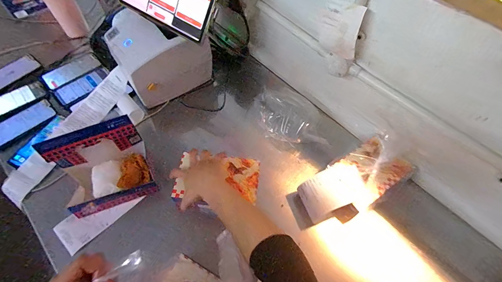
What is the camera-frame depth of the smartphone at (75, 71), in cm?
81.5
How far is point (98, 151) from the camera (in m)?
0.522
